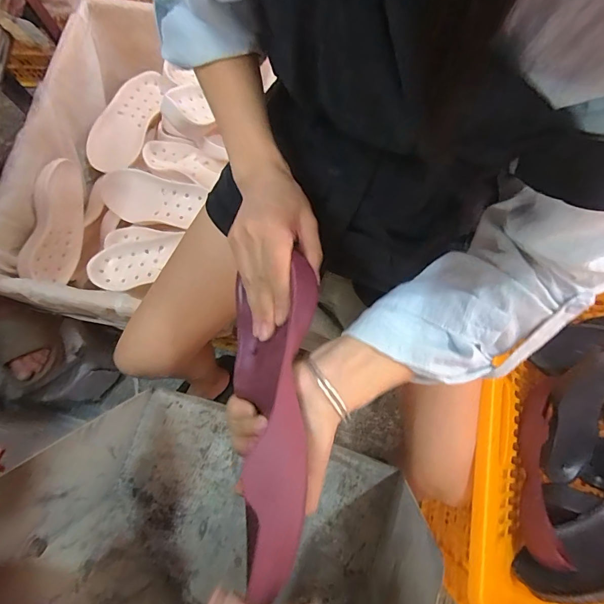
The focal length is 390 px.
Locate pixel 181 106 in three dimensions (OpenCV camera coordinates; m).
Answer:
(-0.238, -0.388, 0.773)

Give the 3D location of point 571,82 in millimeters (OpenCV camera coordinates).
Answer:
(122, -100, 174)

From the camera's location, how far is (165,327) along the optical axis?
52.5 centimetres

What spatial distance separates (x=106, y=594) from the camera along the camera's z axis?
491mm

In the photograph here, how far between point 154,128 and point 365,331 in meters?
0.895

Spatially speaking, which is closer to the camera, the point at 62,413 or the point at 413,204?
the point at 413,204

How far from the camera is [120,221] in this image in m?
0.879

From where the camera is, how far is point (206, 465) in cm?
60.8

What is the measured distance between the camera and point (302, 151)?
0.407m

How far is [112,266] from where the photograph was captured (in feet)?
2.552

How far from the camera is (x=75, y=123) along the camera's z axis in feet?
2.684

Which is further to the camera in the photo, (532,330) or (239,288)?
(239,288)

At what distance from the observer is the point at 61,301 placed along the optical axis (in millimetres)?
674

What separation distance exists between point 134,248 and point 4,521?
0.516m

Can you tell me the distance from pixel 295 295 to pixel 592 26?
22.0 centimetres

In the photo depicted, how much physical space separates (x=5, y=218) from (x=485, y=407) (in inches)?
33.69

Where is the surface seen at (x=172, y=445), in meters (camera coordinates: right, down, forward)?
(-0.200, 0.223, 0.606)

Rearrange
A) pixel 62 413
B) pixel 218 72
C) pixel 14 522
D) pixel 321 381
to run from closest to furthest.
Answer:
pixel 321 381, pixel 218 72, pixel 14 522, pixel 62 413

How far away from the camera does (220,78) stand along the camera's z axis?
0.344 m

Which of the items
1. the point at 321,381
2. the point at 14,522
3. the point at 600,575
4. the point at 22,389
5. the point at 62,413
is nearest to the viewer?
the point at 321,381

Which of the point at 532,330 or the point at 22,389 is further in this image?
the point at 22,389

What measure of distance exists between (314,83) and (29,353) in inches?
31.86

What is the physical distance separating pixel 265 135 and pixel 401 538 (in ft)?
1.577
